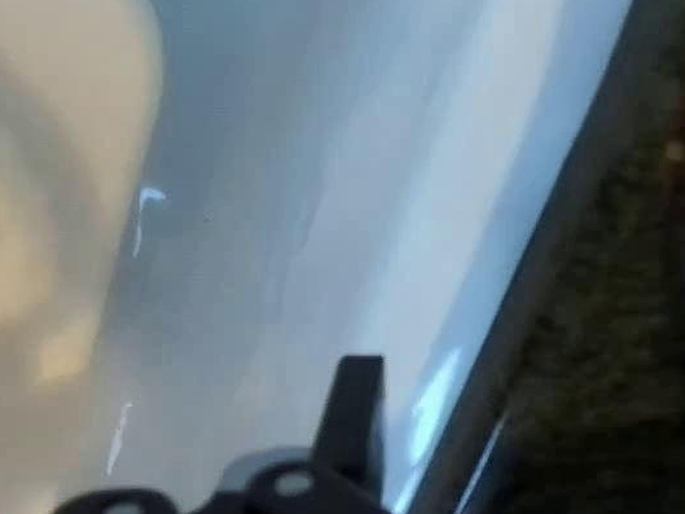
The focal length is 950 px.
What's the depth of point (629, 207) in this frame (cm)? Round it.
That's 15 cm.
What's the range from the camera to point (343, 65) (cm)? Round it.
About 30 cm from the camera.
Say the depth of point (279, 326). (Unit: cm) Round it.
Depth: 35 cm.
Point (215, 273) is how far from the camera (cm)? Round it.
36 cm from the camera.
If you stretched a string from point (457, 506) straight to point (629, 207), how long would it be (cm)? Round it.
My estimate is 7 cm.
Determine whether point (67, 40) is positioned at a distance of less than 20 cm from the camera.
nope
